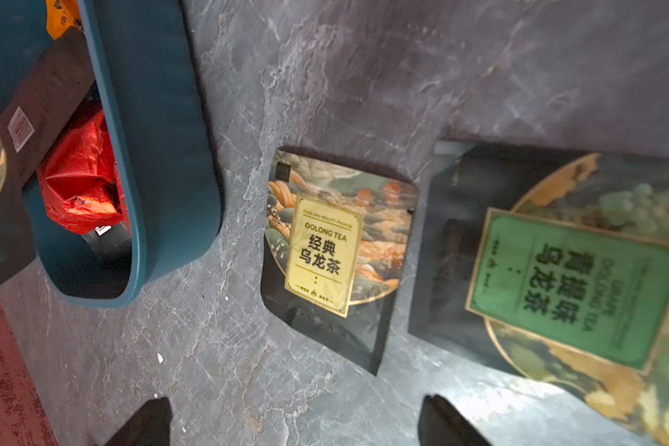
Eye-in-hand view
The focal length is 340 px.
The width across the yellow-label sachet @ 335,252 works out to 36 mm.
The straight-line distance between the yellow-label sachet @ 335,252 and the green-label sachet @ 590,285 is 94 mm.
